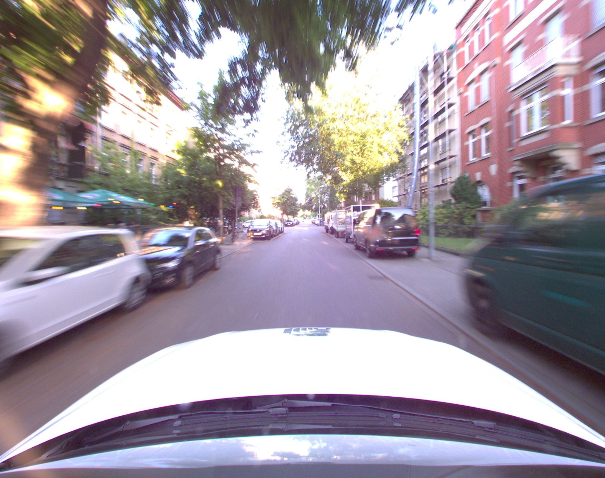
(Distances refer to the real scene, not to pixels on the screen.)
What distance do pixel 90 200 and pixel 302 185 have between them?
46644 mm

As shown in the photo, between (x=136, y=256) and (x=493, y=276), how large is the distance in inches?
221

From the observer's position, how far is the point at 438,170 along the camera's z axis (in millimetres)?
25688

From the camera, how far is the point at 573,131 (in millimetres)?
12378

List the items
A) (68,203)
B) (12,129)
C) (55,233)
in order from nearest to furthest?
(55,233) < (12,129) < (68,203)

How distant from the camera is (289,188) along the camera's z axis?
206 feet

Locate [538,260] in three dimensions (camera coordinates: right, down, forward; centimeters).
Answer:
(232, 21, 286)

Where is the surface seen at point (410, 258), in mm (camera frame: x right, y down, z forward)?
(4078, 687, 11041)

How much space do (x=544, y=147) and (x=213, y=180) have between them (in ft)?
60.6

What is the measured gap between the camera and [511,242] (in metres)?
3.33

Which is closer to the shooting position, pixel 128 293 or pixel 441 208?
pixel 128 293

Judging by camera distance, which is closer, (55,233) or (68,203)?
(55,233)

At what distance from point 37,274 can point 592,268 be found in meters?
5.47

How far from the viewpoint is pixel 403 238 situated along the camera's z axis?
1070 cm

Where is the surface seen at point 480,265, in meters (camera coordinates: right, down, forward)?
(2.32, 0.33, 3.81)

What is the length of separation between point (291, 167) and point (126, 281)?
21193 millimetres

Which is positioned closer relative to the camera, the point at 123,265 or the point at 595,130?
the point at 123,265

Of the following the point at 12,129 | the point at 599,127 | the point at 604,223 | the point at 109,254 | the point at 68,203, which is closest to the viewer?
the point at 604,223

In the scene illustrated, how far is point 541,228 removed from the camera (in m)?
2.99

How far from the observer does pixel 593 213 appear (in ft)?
7.79

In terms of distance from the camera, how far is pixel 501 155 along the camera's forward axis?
17329mm

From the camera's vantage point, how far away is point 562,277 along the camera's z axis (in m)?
2.60

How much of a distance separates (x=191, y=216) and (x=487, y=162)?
20.5 meters
